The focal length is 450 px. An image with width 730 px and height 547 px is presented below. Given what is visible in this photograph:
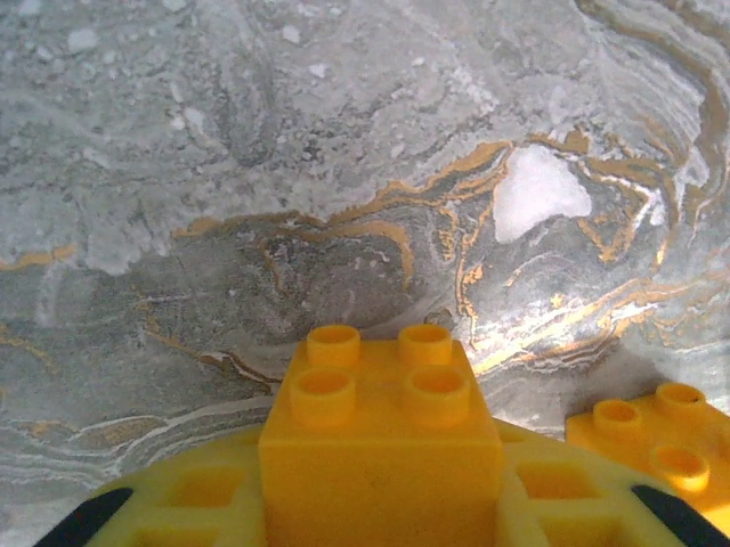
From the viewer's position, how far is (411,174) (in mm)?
83

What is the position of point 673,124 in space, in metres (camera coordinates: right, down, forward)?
(0.062, -0.030, 0.090)

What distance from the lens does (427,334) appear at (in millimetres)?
81

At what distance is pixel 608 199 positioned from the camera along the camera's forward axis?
92 millimetres

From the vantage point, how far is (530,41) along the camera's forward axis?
80 mm

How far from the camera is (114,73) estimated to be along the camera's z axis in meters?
0.07

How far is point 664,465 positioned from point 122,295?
105 mm

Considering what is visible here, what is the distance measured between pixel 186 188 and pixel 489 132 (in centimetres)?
5.6

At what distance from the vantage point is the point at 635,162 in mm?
91

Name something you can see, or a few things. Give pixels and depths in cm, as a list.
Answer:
- studded yellow-orange brick [382, 439]: 6.3 cm

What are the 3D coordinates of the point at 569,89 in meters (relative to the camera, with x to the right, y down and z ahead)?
(0.038, -0.035, 0.084)

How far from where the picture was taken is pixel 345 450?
0.205ft

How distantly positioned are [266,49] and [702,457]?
0.351ft

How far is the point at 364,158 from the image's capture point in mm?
81

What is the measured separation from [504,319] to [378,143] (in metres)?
0.04

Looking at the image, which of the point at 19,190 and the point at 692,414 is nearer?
the point at 19,190

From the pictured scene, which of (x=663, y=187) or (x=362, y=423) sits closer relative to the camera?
(x=362, y=423)
